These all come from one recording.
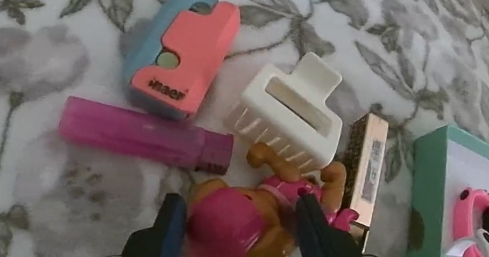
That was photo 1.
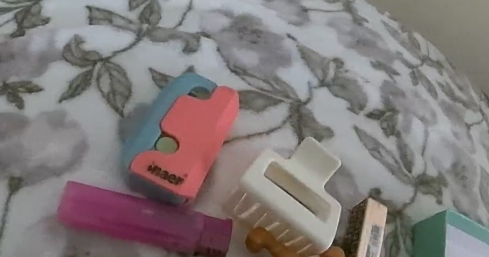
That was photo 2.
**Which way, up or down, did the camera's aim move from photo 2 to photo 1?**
Down

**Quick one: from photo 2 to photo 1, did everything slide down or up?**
Up

